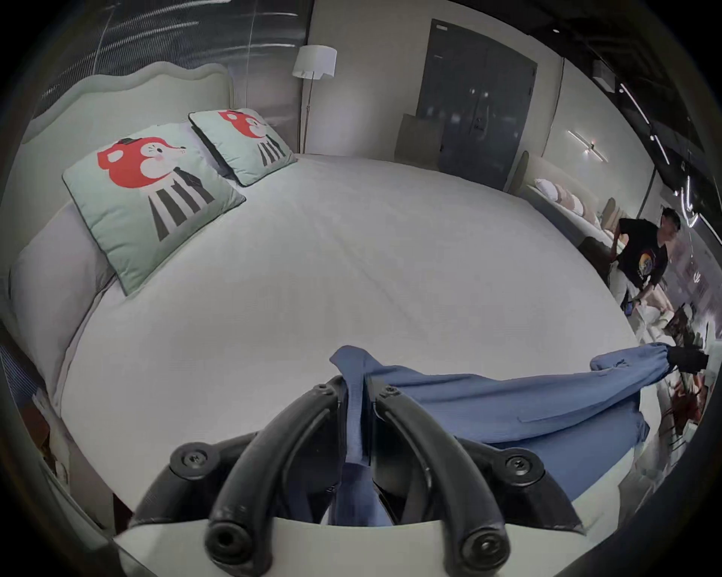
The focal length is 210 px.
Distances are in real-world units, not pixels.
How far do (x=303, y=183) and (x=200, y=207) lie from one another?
37.7 cm

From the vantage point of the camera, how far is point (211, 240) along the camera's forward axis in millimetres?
385

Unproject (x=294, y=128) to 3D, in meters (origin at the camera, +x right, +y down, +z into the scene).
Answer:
(-0.740, -1.770, 1.866)

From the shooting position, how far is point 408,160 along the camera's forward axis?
62.16 inches

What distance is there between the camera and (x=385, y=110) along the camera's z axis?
1.900 meters

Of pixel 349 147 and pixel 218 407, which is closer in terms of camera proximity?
pixel 218 407

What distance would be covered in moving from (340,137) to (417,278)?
2.564m

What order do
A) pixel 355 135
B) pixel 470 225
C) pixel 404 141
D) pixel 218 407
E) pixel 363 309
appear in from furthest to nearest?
pixel 355 135 > pixel 404 141 > pixel 470 225 > pixel 363 309 > pixel 218 407

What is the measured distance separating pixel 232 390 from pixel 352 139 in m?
2.742

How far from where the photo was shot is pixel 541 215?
91.4 cm

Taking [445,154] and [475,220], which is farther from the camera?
[445,154]

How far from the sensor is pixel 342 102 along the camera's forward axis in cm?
185.4

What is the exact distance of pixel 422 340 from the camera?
0.274 meters

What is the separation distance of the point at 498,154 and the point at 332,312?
312.1 cm

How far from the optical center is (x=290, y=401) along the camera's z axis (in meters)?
0.201

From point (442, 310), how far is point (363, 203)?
1.265 ft

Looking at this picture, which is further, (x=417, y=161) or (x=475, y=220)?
(x=417, y=161)

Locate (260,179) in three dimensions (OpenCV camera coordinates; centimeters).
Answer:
(-38.0, -40.9, 67.8)

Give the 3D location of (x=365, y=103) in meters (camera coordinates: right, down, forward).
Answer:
(0.049, -2.121, 1.852)

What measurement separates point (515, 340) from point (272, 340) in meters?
0.365

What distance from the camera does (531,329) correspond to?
0.301 metres

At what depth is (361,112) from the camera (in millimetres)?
1934

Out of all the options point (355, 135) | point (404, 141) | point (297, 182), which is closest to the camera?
point (297, 182)
